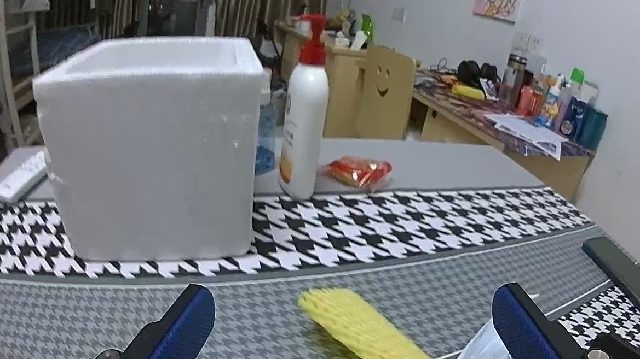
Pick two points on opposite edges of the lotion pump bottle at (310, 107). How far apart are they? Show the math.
True size ≈ 4.4 cm
Edges: (285, 104), (326, 109)
Size in the image = √((326 - 285)² + (109 - 104)²) = 41 px
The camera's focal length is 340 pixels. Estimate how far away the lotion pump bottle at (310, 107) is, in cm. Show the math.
Depth = focal length · true size / size in the image = 340 · 4.4 / 41 = 36.5 cm
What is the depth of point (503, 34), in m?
1.367
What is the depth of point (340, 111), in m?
1.928
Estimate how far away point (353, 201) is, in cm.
40.1
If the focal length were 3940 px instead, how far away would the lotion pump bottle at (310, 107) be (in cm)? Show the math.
Depth = focal length · true size / size in the image = 3940 · 4.4 / 41 = 422.8 cm
